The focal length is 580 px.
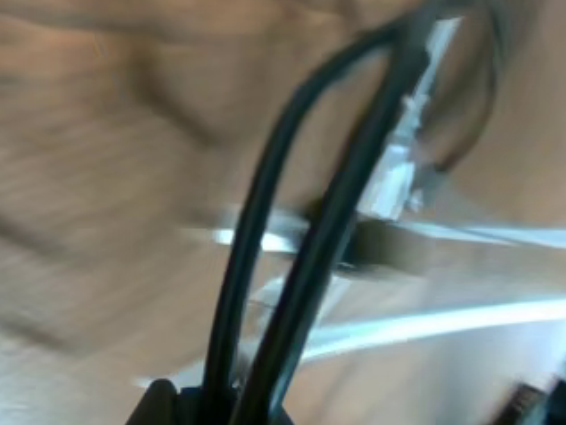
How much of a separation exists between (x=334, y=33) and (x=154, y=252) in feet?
0.464

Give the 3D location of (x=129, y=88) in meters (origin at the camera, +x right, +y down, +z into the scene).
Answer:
(-0.054, -0.043, 0.197)

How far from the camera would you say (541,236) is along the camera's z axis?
59.9 centimetres

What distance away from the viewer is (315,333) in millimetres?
314

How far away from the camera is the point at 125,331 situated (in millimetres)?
213

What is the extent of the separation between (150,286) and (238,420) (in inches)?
5.82

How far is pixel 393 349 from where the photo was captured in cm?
39.0

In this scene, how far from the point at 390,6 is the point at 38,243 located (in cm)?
22.8

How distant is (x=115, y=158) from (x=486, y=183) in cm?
34.2

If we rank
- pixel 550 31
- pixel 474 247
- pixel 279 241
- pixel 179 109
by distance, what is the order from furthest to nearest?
pixel 550 31 → pixel 474 247 → pixel 279 241 → pixel 179 109

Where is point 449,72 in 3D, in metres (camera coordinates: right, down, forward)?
(0.104, -0.090, 0.385)

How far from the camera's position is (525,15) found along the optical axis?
1.551 ft

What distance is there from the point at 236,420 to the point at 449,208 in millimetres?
363

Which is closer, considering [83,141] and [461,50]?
[83,141]

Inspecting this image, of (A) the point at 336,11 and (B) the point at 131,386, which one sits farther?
(A) the point at 336,11

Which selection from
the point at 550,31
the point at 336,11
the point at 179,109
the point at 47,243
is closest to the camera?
the point at 47,243

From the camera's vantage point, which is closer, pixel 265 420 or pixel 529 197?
pixel 265 420

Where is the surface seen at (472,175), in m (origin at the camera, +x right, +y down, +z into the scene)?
(0.135, -0.027, 0.441)

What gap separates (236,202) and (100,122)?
77mm

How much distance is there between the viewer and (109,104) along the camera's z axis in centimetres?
19.2

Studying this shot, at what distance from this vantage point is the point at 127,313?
213 millimetres

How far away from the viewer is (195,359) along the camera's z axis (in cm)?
24.6

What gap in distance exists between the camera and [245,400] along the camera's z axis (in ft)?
0.261
